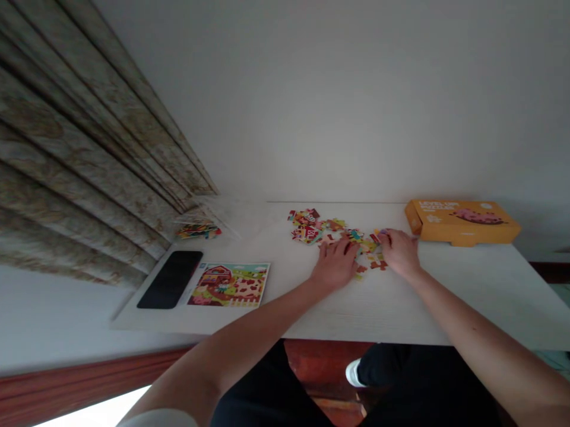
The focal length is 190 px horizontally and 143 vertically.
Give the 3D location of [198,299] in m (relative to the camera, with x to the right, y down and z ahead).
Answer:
(-0.181, 0.246, 0.429)

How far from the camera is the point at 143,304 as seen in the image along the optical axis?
0.446 meters

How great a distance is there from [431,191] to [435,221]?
0.737ft

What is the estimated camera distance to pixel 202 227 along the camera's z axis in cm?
56.0

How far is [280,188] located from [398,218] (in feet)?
1.316

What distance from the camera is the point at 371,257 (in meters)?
0.430

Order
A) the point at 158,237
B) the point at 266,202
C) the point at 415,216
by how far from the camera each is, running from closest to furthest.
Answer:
1. the point at 415,216
2. the point at 158,237
3. the point at 266,202

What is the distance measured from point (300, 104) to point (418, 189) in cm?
53.6

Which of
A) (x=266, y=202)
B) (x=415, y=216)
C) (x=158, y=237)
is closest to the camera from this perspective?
(x=415, y=216)

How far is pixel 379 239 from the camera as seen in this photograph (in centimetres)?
43.4

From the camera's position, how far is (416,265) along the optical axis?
0.346 meters

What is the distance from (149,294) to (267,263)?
0.273 meters

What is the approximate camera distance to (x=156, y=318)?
419 mm

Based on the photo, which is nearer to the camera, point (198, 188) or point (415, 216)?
point (415, 216)

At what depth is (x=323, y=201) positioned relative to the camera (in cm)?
59.1

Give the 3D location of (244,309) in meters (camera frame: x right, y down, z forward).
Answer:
(-0.079, 0.261, 0.394)

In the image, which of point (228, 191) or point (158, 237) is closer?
point (158, 237)

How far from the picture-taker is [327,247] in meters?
0.467

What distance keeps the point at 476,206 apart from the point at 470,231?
116 mm

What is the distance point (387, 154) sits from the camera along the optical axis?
56.9 cm

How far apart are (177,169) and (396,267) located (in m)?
0.612

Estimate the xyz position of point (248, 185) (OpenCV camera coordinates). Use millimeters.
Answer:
(-111, -122, 623)
